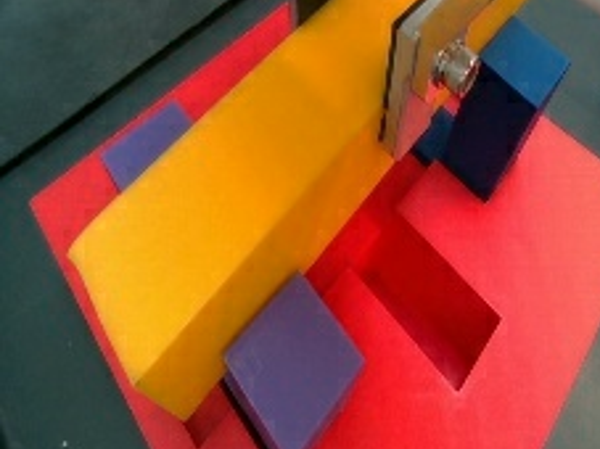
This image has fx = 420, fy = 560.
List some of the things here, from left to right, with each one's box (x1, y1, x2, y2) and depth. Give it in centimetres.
purple block: [103, 103, 193, 190], 14.8 cm
blue block: [412, 108, 455, 166], 23.7 cm
blue block: [441, 18, 568, 201], 17.1 cm

